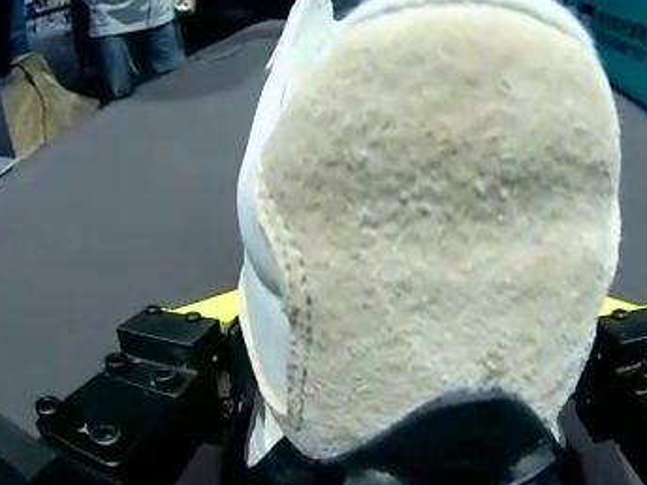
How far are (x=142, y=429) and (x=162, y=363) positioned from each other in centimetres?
2.2

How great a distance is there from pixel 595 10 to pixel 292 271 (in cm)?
60.3

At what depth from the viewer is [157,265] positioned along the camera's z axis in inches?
7.35

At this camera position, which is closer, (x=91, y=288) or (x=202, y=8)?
(x=91, y=288)

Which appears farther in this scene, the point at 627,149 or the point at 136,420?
the point at 627,149

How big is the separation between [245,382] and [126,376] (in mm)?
33

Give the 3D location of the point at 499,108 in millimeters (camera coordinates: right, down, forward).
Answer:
(22, -17, 45)

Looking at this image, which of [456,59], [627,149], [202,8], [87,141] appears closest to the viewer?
[456,59]

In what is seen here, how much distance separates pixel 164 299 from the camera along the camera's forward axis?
169 mm

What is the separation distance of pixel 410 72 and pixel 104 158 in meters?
0.305

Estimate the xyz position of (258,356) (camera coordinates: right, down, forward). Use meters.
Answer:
(-0.014, 0.023, 0.078)

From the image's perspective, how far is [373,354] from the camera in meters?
0.058

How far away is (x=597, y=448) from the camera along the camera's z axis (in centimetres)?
9.5

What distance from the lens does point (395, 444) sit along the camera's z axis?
0.192 feet

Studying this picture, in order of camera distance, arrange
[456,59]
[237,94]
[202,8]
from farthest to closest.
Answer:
[202,8] > [237,94] > [456,59]

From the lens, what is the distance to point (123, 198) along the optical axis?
0.236 m

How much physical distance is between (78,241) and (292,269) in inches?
7.82

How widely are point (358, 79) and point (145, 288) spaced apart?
0.528 ft

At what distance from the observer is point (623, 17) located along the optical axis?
12.96 inches

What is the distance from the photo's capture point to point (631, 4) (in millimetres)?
305

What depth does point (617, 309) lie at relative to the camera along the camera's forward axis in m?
0.080

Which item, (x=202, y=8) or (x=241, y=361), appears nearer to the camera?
(x=241, y=361)

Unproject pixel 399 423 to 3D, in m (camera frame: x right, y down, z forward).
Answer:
(0.010, 0.030, 0.059)
